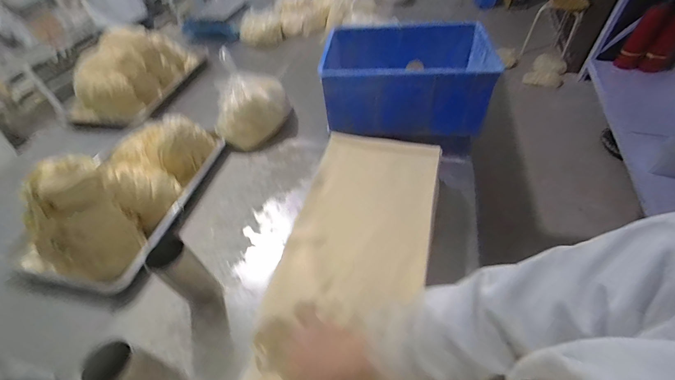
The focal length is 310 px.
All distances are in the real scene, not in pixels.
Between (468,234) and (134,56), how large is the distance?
1.300 metres

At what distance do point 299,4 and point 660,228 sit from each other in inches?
67.60

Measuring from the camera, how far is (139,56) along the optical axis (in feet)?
3.825

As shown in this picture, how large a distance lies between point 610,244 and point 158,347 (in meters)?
0.767

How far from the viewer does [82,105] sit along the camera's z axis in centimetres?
116.0

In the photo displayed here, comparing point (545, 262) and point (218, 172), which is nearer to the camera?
point (545, 262)

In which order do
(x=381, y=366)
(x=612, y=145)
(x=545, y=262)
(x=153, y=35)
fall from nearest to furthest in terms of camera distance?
(x=545, y=262), (x=381, y=366), (x=153, y=35), (x=612, y=145)

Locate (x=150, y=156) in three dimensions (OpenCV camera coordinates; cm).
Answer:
(-55.8, -10.0, 91.8)

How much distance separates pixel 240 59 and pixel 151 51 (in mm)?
512

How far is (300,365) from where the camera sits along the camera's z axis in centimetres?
45.1

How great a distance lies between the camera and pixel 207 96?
1284 millimetres

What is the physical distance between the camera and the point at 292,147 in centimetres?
103.4

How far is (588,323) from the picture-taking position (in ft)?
0.782

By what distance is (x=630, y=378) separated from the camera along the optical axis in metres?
0.188

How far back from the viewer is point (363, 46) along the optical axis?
115.5cm

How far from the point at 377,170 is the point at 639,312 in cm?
60.7

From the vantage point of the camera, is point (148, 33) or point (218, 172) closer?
point (218, 172)

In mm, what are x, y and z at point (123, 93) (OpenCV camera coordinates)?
(-784, -353, 1129)

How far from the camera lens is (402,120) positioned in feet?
3.277

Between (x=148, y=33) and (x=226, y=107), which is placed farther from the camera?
(x=148, y=33)

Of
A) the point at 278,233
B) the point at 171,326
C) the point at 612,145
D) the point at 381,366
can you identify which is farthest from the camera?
the point at 612,145

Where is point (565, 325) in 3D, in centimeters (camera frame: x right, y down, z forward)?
(18.7, 11.1, 25.4)

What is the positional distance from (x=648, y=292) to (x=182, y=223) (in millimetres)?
896
